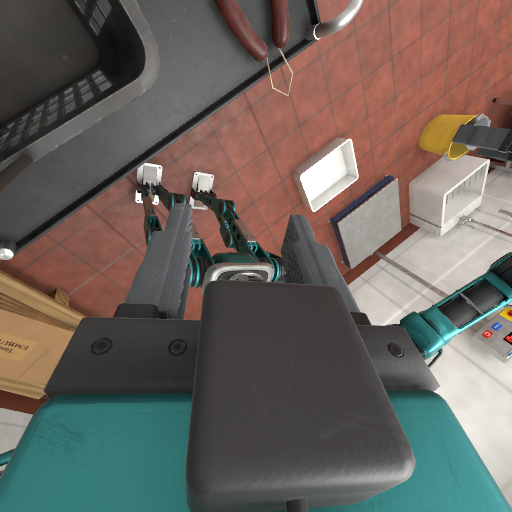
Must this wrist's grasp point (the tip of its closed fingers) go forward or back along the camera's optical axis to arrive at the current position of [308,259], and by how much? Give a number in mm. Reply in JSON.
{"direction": "back", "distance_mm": 37}

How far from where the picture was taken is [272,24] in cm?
48.3

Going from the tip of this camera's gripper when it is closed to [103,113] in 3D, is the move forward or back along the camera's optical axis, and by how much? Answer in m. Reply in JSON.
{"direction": "forward", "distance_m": 0.119}

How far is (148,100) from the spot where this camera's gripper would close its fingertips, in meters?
0.455

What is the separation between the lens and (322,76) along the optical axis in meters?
1.465

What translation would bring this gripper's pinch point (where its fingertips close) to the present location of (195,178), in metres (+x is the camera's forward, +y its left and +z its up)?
(1.258, 0.318, 0.404)

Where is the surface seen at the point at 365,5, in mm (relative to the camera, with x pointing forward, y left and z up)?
(1375, -577, 1320)

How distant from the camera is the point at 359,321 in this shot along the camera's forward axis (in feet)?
0.305

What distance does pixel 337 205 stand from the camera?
2.036 m

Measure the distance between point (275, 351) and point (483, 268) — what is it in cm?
269.5

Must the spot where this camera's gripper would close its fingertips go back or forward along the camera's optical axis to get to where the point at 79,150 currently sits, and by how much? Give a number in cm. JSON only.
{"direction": "forward", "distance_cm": 31.0}

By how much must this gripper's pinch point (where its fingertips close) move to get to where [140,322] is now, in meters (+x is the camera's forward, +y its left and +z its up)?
(-0.088, 0.021, -0.034)

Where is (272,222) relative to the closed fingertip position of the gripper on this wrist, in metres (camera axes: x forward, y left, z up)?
(1.677, -0.126, 0.219)

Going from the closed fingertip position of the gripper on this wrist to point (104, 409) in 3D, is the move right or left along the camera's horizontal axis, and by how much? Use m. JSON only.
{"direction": "left", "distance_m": 0.020}

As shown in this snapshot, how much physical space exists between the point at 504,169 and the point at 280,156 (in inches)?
94.49

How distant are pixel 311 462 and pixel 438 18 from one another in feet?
7.980

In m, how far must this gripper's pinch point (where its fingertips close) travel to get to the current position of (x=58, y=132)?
0.248

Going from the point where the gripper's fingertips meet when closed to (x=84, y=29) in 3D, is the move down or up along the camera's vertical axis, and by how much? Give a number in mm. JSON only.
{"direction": "up", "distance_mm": 325}

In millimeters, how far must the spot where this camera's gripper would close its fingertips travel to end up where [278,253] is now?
1867

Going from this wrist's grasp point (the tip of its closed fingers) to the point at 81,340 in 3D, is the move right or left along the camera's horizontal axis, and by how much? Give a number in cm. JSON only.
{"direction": "left", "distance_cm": 3.3}
